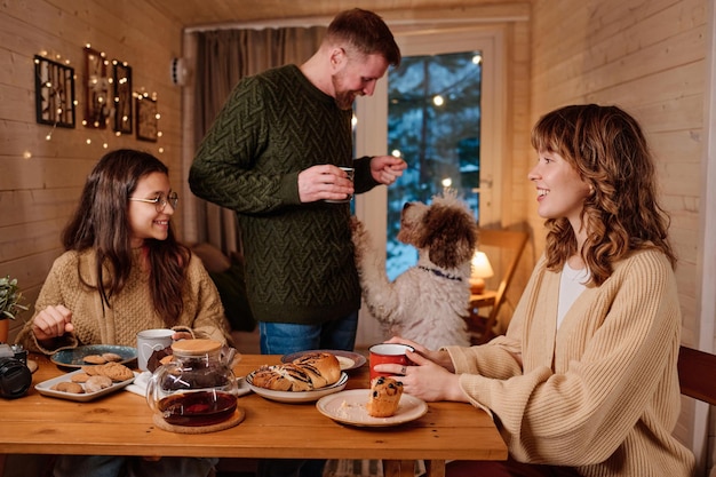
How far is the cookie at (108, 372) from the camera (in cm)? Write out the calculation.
Endpoints: (83, 366), (133, 377)
Real size ≈ 11.4 cm
Size in the image = √((133 - 83)² + (377 - 366)²) = 51 px
Focal length ≈ 700 px
Distance = focal length · real size / size in the image = 700 · 11.4 / 51 = 156.5 cm
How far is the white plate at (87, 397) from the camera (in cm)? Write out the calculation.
Endpoints: (34, 388), (134, 378)
Real size ≈ 21.2 cm
Size in the image = √((134 - 34)² + (388 - 378)²) = 100 px
Distance = focal length · real size / size in the image = 700 · 21.2 / 100 = 148.4 cm
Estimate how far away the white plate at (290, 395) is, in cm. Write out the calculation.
Endpoints: (245, 381), (347, 381)
Real size ≈ 21.1 cm
Size in the image = 347 - 245 = 102 px
Distance = focal length · real size / size in the image = 700 · 21.1 / 102 = 144.8 cm
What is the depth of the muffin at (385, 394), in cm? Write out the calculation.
Endpoints: (385, 376), (385, 417)
Real size ≈ 7.9 cm
Size in the image = 417 - 376 = 41 px
Distance = focal length · real size / size in the image = 700 · 7.9 / 41 = 134.9 cm
